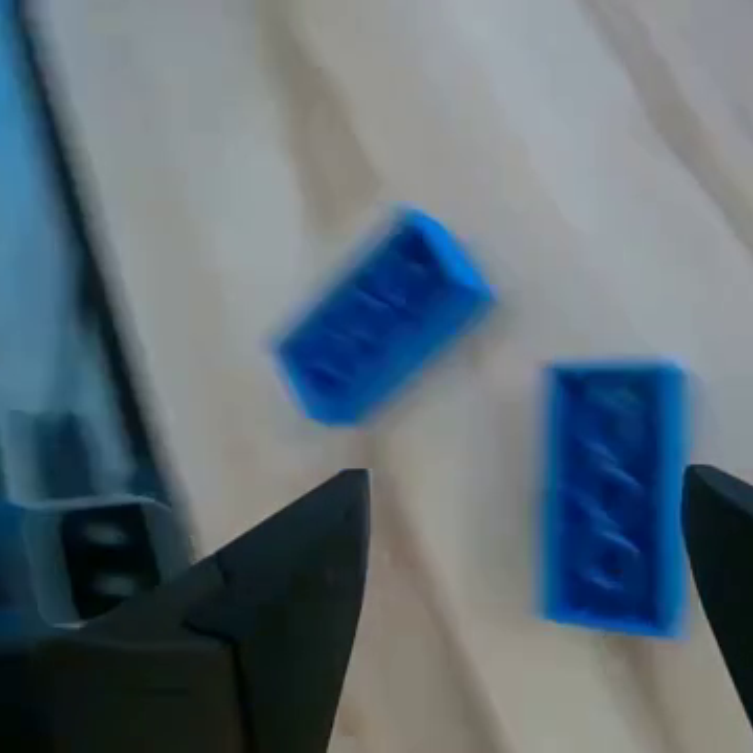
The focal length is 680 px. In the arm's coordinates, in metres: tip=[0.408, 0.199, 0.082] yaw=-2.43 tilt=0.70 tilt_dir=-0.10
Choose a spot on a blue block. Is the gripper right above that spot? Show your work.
Blue block: pixel (615, 400)
Spot straight below the gripper: (644, 485)
Offset right in the picture ≈ -0.006 m
Offset up in the picture ≈ 0.020 m
Picture right, in the arm's axes = (cos(yaw), sin(yaw)) = (cos(-2.43), sin(-2.43)) = (-0.757, -0.653)
Picture up, in the arm's axes = (-sin(yaw), cos(yaw)) = (0.653, -0.757)
Move = offset right · picture right + offset up · picture up = -0.006 · (-0.757, -0.653) + 0.020 · (0.653, -0.757) = (0.018, -0.011) m
Target = tip + move = (0.408, 0.199) + (0.018, -0.011) = (0.426, 0.188) m
Length of the move = √(0.018² + (-0.011)²) = 0.021 m
Lined up (within 0.02 m)? 0.021 ≥ 0.02, so no
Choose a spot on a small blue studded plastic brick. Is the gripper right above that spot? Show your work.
Small blue studded plastic brick: pixel (411, 295)
Spot straight below the gripper: (644, 485)
Offset right in the picture ≈ -0.064 m
Offset up in the picture ≈ 0.053 m
Picture right, in the arm's axes = (cos(yaw), sin(yaw)) = (cos(-2.43), sin(-2.43)) = (-0.757, -0.653)
Picture up, in the arm's axes = (-sin(yaw), cos(yaw)) = (0.653, -0.757)
Move = offset right · picture right + offset up · picture up = -0.064 · (-0.757, -0.653) + 0.053 · (0.653, -0.757) = (0.083, 0.002) m
Target = tip + move = (0.408, 0.199) + (0.083, 0.002) = (0.491, 0.201) m
Length of the move = √(0.083² + 0.002²) = 0.083 m
Lined up (within 0.02 m)? 0.083 ≥ 0.02, so no
